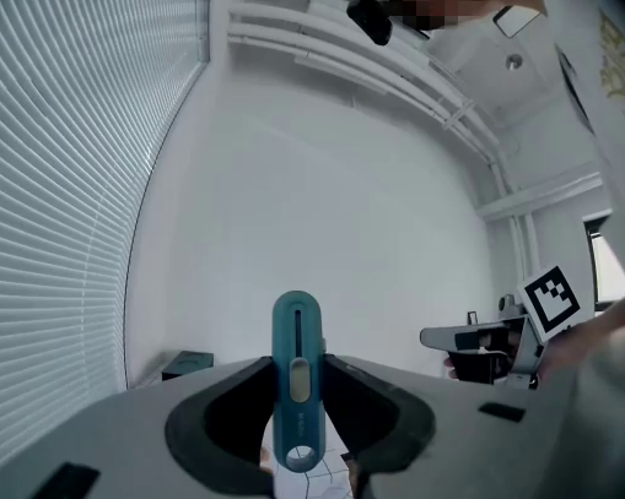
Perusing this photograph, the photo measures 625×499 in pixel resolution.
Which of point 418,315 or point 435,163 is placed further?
point 435,163

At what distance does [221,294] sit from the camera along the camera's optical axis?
752 millimetres

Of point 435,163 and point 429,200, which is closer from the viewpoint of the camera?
point 429,200

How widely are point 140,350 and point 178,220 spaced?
0.598m

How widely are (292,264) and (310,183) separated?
1.576 feet

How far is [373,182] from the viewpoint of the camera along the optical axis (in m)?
1.213

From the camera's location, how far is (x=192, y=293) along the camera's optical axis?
708 mm

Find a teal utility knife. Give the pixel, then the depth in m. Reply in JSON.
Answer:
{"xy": [296, 325], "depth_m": 0.110}

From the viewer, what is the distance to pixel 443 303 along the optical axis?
47.62 inches

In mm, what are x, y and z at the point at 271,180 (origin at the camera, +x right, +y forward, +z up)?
(-213, 966, 376)

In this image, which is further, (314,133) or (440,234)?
(440,234)

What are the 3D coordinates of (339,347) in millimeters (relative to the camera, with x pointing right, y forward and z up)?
(148, 875, -503)

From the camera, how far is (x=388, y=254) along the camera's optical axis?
3.645 feet

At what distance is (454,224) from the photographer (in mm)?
1466

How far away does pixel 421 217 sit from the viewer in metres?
1.307

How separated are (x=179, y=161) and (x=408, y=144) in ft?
5.735

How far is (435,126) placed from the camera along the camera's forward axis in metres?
1.832

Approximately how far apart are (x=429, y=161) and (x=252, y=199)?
5.402 feet
